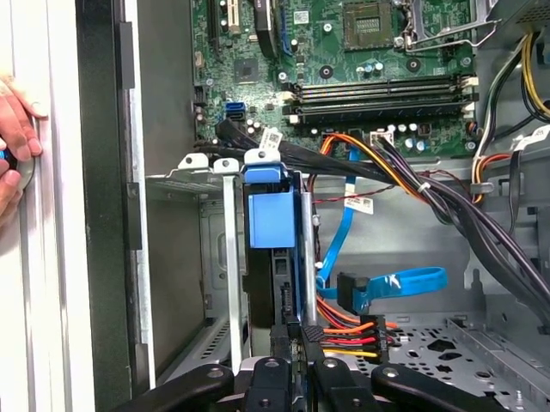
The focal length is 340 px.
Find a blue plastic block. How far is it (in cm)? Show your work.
Pixel: (271, 221)
Endpoints: (270, 194), (273, 247)
Size in the image = sqrt((273 - 270)**2 + (247 - 194)**2) = 53 px
Actual size ~ 2.6 cm
Distance from the camera = focal length * actual size / size in the image = 340 * 2.6 / 53 = 16.7 cm
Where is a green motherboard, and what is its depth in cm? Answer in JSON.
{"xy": [337, 43], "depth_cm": 30.2}
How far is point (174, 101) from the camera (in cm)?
25.4
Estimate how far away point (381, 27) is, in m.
0.30
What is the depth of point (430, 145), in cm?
29.4
